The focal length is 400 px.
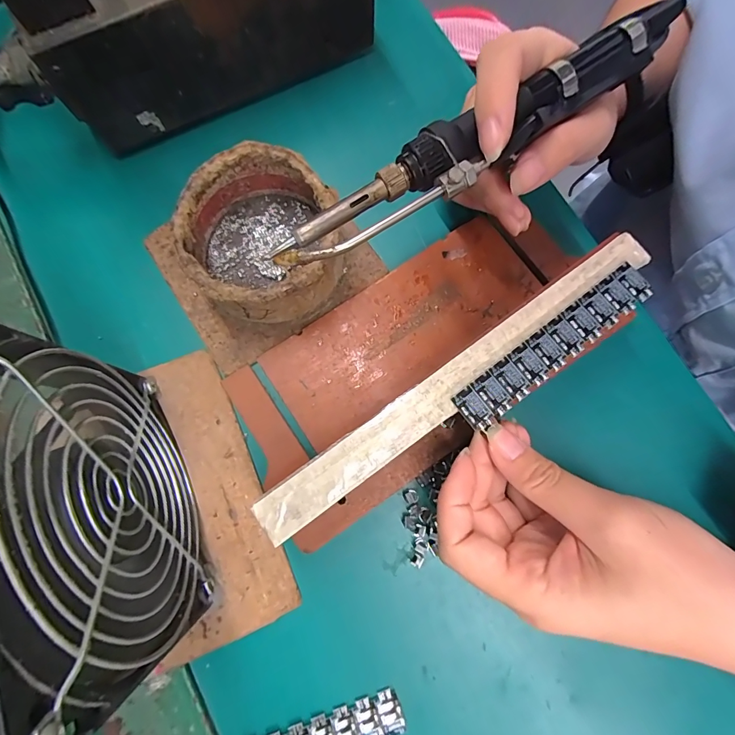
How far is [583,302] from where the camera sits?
18.6cm

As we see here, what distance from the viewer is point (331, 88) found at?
271mm

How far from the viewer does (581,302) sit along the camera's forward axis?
186 millimetres

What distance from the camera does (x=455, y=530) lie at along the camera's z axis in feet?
0.52

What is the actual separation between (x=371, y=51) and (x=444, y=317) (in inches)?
7.40

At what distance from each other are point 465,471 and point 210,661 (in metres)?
0.16

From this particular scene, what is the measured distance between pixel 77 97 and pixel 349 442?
0.22 metres

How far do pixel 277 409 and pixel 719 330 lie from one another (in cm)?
23.5

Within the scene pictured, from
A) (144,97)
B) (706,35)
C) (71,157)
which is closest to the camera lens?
(706,35)

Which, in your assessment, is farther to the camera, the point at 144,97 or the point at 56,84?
the point at 144,97

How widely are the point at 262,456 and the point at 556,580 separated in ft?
0.47

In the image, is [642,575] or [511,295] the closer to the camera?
[642,575]

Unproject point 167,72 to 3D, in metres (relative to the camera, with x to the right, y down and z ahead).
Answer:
(-0.107, -0.158, 0.213)

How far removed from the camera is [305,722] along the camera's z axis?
7.43 inches

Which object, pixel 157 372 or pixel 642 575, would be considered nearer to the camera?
pixel 642 575

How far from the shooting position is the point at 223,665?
19.4 cm

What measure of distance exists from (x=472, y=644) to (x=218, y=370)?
19.3 cm

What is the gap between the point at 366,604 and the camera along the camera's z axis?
0.661 ft

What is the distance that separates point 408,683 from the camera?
19.3 centimetres

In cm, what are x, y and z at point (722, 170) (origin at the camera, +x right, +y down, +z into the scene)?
(16.6, -9.2, 18.5)

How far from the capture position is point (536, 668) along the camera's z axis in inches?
7.64

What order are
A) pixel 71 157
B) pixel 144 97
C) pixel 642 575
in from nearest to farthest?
pixel 642 575 < pixel 144 97 < pixel 71 157

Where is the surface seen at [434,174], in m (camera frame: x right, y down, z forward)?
(0.027, -0.077, 0.158)
